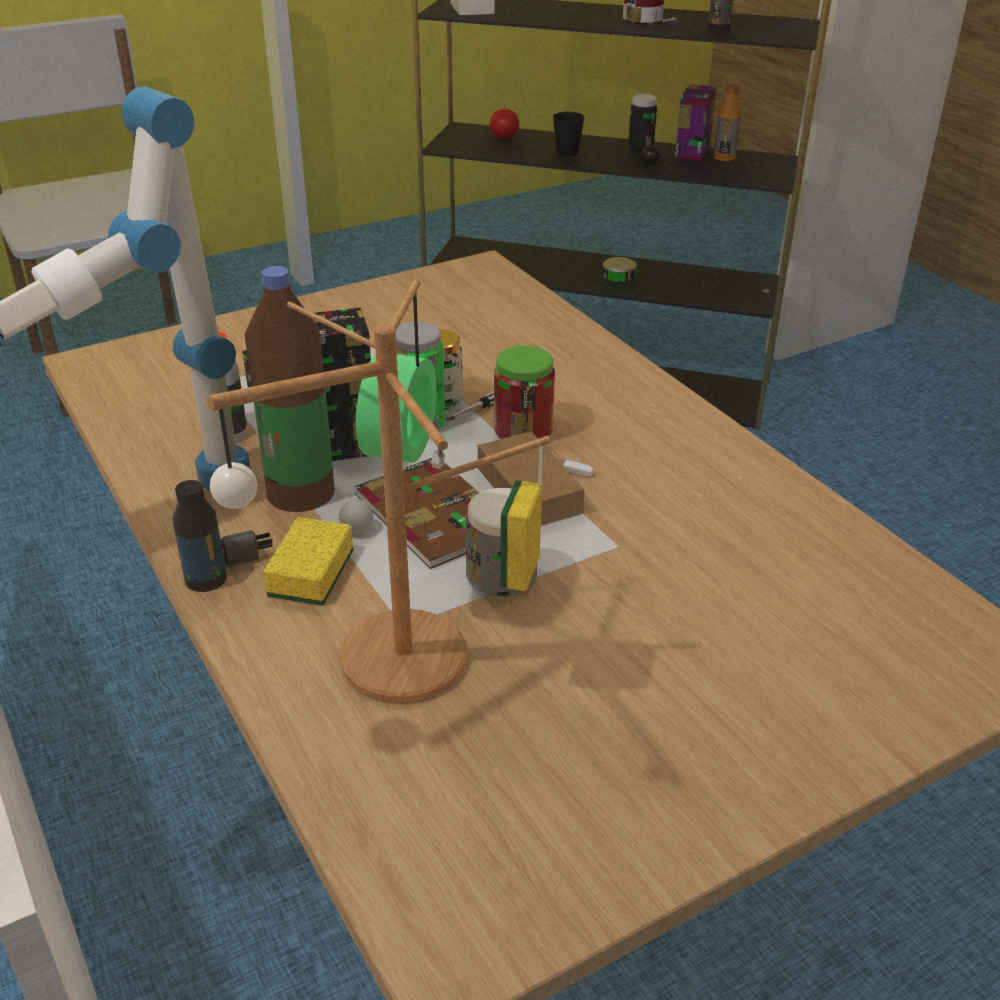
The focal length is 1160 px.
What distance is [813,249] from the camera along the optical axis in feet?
10.029

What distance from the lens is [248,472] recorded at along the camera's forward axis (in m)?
0.990

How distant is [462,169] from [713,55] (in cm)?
109.0

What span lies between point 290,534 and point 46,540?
139.6 centimetres

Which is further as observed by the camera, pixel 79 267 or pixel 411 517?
pixel 411 517

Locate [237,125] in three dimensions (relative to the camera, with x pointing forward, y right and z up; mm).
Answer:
(3593, -816, 1164)

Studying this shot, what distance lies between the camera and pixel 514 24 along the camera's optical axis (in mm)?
2534

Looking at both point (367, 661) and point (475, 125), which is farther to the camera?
point (475, 125)

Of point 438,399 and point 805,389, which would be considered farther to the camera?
point 805,389

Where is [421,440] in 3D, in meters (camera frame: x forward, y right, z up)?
(1.193, -0.081, 0.061)

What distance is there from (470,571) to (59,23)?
2220mm

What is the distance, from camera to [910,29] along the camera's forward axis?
111.34 inches

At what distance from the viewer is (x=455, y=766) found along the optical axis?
3.725ft

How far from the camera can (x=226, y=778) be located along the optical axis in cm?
200.7

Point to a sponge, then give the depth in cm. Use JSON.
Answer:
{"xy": [309, 561], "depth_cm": 133.0}

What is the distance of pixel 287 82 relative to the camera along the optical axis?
10.591ft

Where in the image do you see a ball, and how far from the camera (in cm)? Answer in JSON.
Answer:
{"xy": [233, 486], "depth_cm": 97.9}

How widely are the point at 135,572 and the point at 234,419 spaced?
1.006 m

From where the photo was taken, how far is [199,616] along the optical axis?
131.2cm
